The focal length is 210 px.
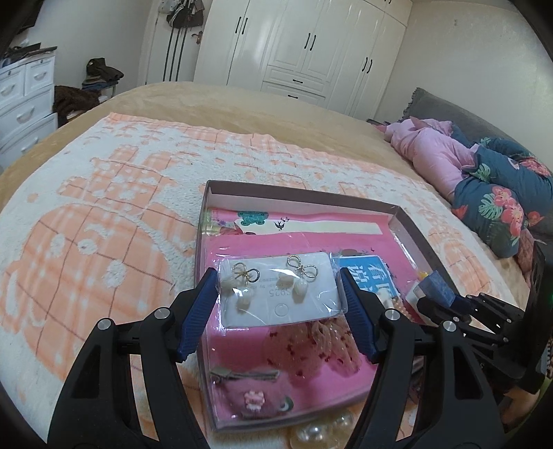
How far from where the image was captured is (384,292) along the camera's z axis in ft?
0.592

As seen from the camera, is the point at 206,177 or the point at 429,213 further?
the point at 429,213

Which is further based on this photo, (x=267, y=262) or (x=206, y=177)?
(x=206, y=177)

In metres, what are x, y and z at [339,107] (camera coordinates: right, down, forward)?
(0.805, -1.440, 2.367)

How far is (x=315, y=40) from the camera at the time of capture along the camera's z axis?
5.816 ft

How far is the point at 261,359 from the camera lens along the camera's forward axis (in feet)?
0.411

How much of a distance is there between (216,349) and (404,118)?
2.322m

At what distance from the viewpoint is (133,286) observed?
14.3 centimetres

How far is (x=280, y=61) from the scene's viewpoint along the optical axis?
76.23 inches

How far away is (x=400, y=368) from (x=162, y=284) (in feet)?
0.573

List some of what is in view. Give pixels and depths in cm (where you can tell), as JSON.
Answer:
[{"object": "shallow brown box", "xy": [304, 195], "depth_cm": 26.6}, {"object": "white earring card", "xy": [280, 290], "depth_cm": 11.0}, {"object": "orange-and-white blanket", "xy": [86, 235]}]

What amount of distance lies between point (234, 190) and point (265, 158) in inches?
6.64

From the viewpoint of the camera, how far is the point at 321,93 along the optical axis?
2232 millimetres

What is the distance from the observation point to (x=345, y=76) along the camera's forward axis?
2.097m

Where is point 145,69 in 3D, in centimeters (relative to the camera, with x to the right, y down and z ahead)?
(-184.6, -212.4, 201.8)

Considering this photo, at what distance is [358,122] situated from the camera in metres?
1.423

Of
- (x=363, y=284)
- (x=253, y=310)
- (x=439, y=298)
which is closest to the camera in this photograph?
(x=253, y=310)

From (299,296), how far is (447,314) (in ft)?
0.506
